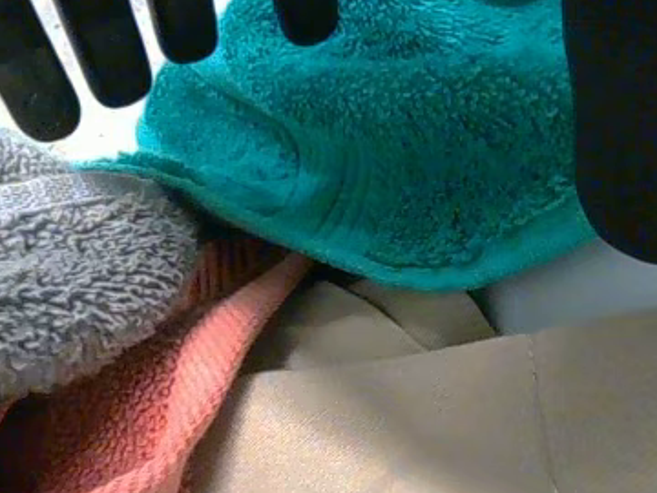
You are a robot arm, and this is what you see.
[request] Is it the case that pixel x=409, y=411 is closer to the camera than pixel x=128, y=353? Answer yes or no.
[reply] Yes.
[request] If I'm looking through this camera, how far away is pixel x=31, y=462? No need to be exact.
[reply] 12 centimeters.
[request] Pixel x=409, y=411 and pixel x=31, y=462: distance? No need to be exact.
[reply] 7 centimeters.
[request] What's the depth to pixel x=261, y=435? No need to be exact.
[reply] 12 centimeters.
[request] Find the depth of pixel x=75, y=304. No need to be exact.
[reply] 12 centimeters.
[request] How far does the camera sit from pixel x=258, y=378? No need to be exact.
[reply] 13 centimeters.
